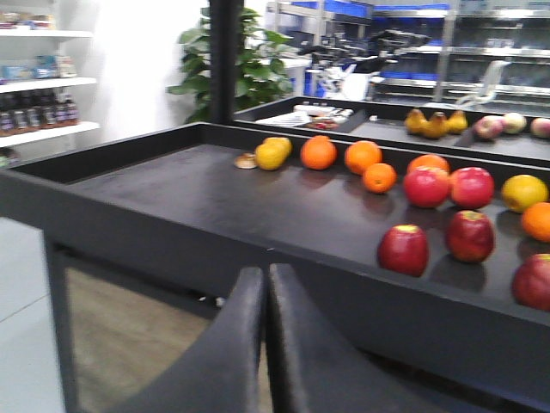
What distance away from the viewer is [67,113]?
9.082 ft

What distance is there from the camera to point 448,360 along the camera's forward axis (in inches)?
20.31

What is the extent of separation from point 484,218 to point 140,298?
0.652m

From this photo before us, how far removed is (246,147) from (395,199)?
0.566 m

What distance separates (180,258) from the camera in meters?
0.684

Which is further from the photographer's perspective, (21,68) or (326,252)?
(21,68)

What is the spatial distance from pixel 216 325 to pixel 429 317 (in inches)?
19.13

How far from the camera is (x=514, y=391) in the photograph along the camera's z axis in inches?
19.21

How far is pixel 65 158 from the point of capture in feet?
3.300

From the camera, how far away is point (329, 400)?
0.063m

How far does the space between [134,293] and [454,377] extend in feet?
1.985

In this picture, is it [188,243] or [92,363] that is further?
[92,363]

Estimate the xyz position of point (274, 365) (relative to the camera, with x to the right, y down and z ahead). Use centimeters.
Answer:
(0.2, 3.9, 9.4)

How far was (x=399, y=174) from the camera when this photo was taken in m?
1.188

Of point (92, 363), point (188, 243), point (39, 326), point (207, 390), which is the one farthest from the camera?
point (39, 326)

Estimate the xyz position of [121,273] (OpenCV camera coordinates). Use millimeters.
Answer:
(-293, 172, 864)

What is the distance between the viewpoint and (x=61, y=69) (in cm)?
280.0

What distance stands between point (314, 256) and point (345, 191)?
49.5cm

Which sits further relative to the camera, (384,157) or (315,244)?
(384,157)

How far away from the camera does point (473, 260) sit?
0.698 metres

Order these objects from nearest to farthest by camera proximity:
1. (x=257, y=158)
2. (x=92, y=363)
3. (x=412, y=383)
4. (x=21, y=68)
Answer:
(x=412, y=383) → (x=92, y=363) → (x=257, y=158) → (x=21, y=68)

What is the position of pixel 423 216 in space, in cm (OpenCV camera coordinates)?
(33.3, 6.0, 90.9)

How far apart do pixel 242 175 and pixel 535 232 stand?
0.668 meters
